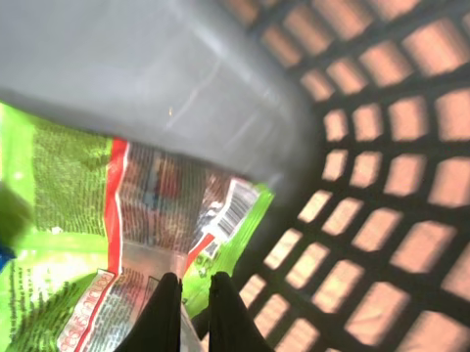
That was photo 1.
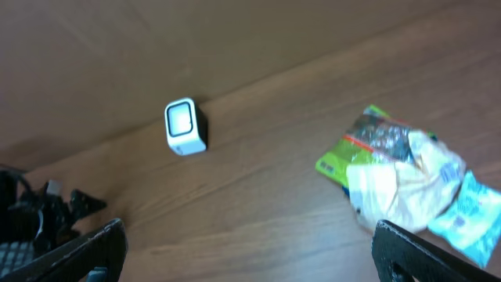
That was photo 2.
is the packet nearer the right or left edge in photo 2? Right.
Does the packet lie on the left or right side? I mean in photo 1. Left.
